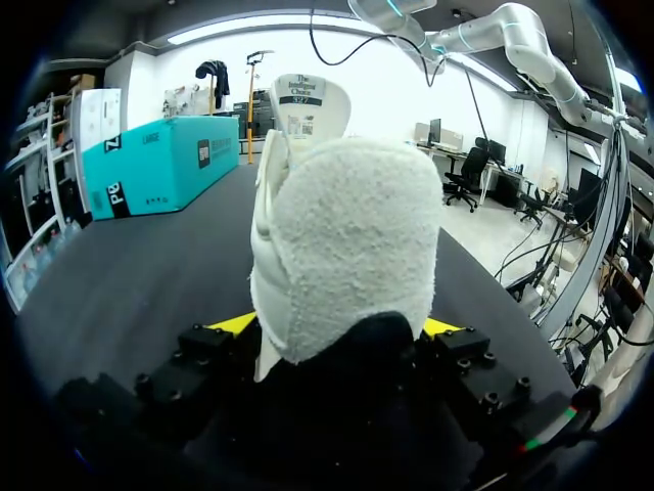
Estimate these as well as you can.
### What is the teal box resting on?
The teal box is on the dark tabletop.

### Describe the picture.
A wide-angle view from a gripper shows a white shoe held close to the camera above a dark table, with a teal box, a white robot arm and office desks in the background.

### Give an estimate of the distance between the shoe at (341, 247) and pixel (265, 385). Measure in centimetres. Leave out the unit.
9.0

### Between pixel (235, 239) and pixel (283, 58), how far is it? Measure in centimetres. Leave out the unit.
319.3

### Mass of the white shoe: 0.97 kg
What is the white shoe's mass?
The white shoe's mass is 0.97 kg.

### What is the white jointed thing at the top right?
It is a robot arm.

### I want to know how far pixel (265, 385) is from the camera. Measure in centimetres. Leave out the unit.
9.1

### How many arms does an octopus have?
Eight arms

### depth of the shoe at (341, 247)
Measure in centimetres. Leave out the unit.
5.6

